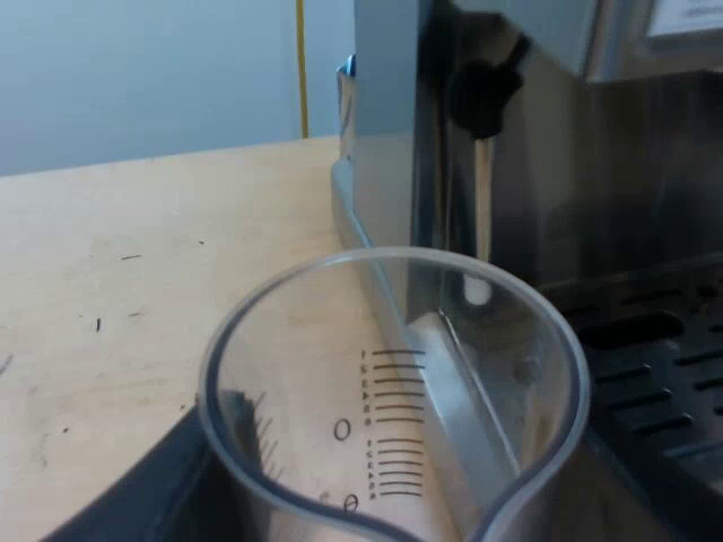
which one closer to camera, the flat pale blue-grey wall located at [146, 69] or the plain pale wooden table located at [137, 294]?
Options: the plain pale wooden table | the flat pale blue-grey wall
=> the plain pale wooden table
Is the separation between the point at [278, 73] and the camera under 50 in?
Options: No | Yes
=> Yes
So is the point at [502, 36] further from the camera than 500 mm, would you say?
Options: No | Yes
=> No
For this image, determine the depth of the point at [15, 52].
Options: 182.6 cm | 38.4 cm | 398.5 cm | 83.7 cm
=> 83.7 cm
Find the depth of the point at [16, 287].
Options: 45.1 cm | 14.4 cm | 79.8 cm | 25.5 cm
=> 45.1 cm
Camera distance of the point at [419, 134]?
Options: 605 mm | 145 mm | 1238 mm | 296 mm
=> 296 mm
